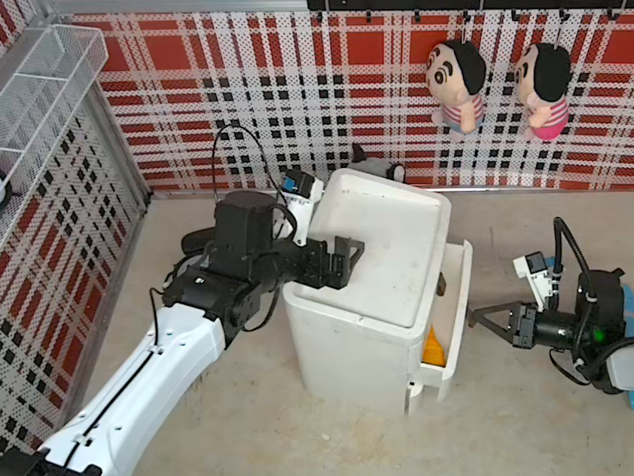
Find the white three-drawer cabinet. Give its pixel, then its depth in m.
(370, 340), 0.733 m
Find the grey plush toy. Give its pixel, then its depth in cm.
(393, 169), 97.4 cm
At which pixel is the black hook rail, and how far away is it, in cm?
(418, 1), 90.5 cm
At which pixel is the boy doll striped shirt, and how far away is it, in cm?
(456, 70), 92.9 cm
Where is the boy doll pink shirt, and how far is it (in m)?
(545, 71), 0.949 m
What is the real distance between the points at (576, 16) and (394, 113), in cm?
38.2
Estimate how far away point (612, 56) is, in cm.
102.9
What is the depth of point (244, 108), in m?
1.116
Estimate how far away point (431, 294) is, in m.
0.767
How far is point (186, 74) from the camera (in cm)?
105.1
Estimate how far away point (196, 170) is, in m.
1.241
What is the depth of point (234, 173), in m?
1.257
